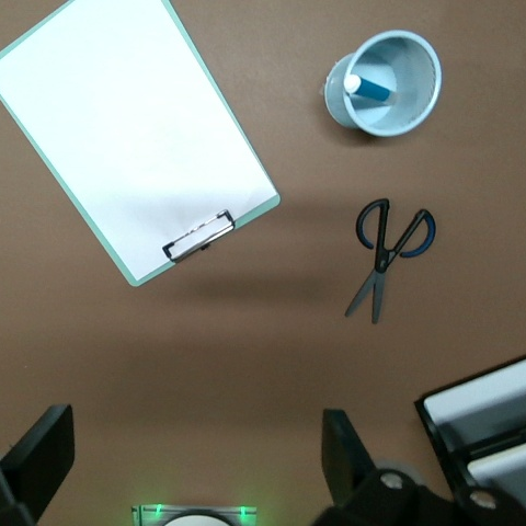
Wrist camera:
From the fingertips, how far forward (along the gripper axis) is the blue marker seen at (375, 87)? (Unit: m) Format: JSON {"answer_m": 0.275}
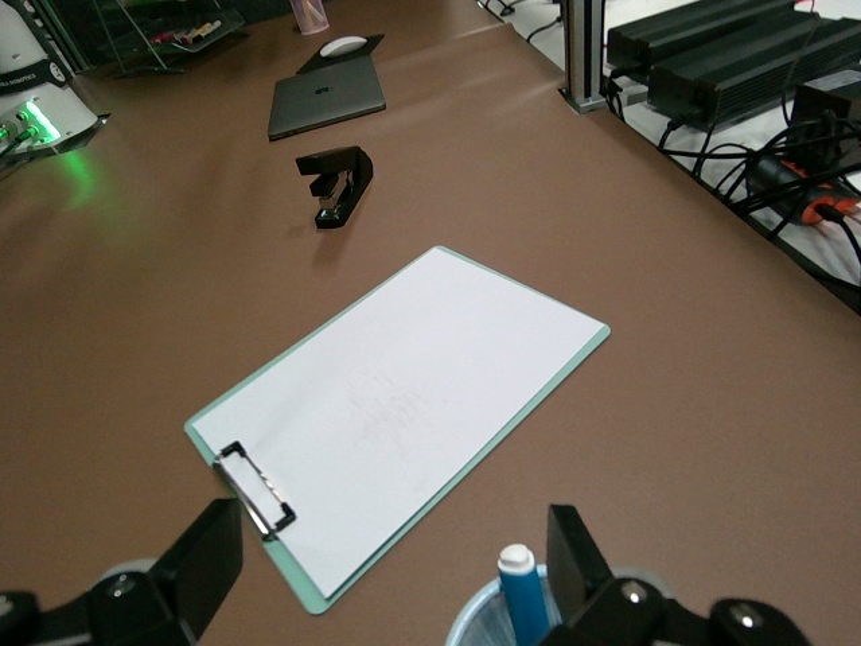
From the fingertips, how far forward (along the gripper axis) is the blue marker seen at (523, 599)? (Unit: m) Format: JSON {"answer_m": 0.034}
